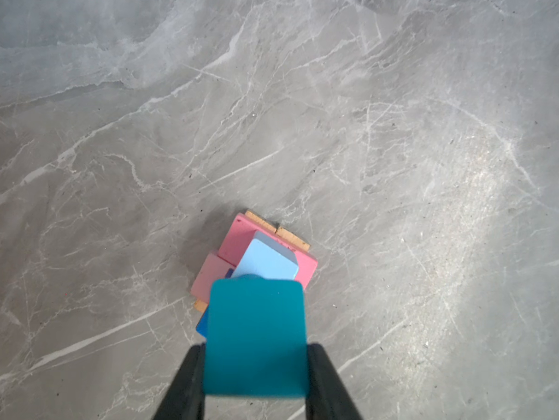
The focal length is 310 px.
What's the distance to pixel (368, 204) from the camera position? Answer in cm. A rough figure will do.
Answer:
Approximately 23 centimeters.
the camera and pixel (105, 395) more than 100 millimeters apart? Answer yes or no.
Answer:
Yes
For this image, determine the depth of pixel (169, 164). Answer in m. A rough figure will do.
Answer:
Close to 0.23 meters.
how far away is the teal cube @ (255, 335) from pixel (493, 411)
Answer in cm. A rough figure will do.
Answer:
That's roughly 24 centimeters.
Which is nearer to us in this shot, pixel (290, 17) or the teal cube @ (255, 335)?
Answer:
The teal cube @ (255, 335) is nearer.
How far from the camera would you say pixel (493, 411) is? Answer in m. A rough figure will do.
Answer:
I'd say 0.24 meters.
